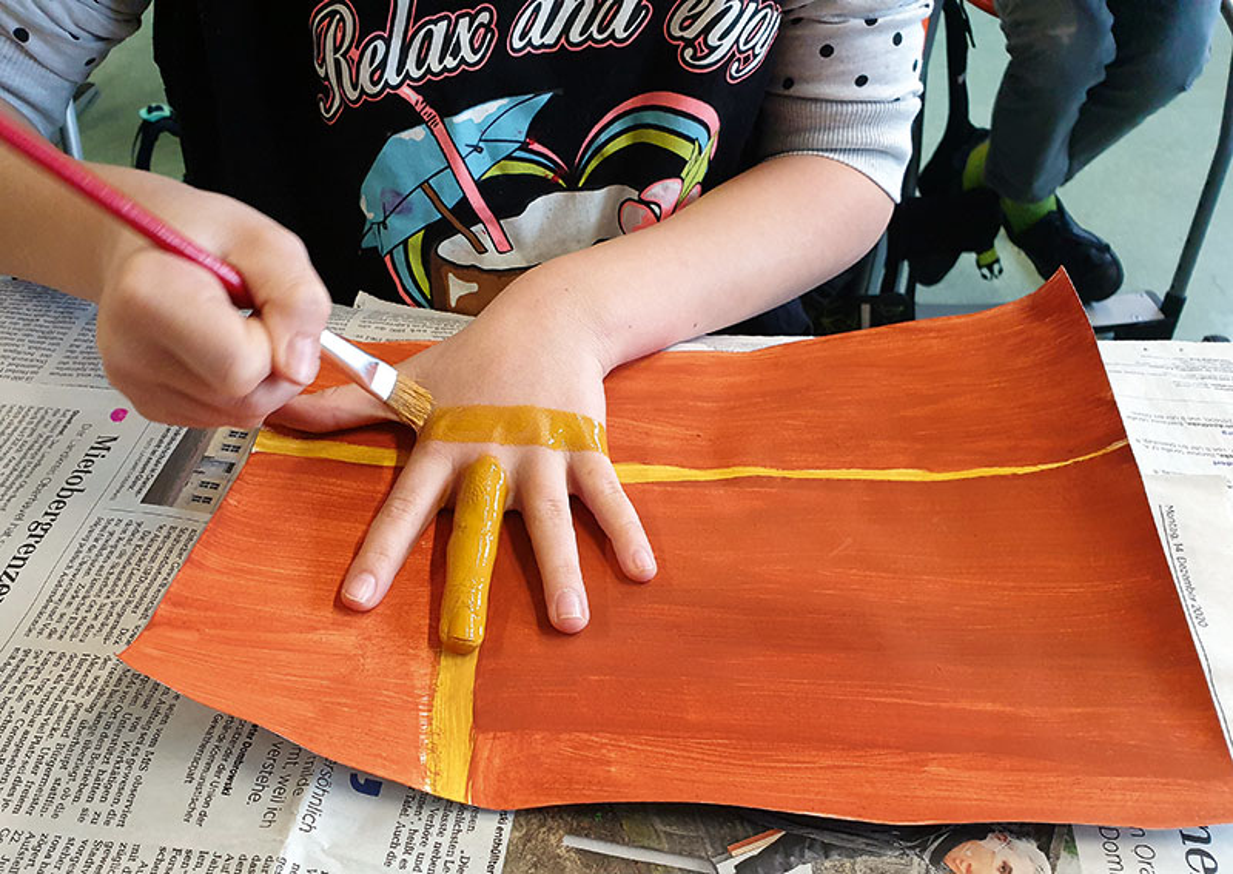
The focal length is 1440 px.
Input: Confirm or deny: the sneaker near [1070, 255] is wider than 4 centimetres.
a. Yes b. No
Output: a. Yes
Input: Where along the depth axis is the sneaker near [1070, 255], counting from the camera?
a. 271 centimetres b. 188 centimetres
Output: b. 188 centimetres
